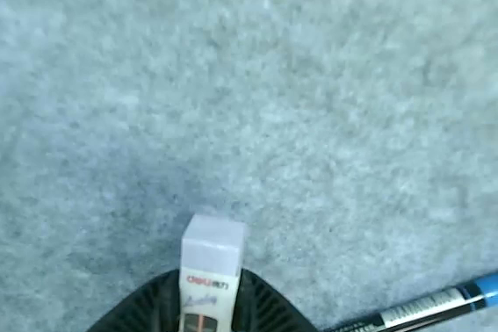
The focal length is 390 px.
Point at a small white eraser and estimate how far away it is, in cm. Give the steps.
Position in the image: (211, 252)
Endpoints: (181, 304), (233, 311)
Size in pixels = √((233 - 181)² + (311 - 304)²) = 52 px
Physical size ≈ 1.6 cm
Distance from the camera = focal length · physical size / size in pixels = 390 · 1.6 / 52 = 12.0 cm
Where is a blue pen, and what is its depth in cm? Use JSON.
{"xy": [428, 306], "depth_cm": 14.2}
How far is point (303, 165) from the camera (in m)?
0.129
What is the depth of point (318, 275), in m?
0.145
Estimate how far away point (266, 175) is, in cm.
13.1
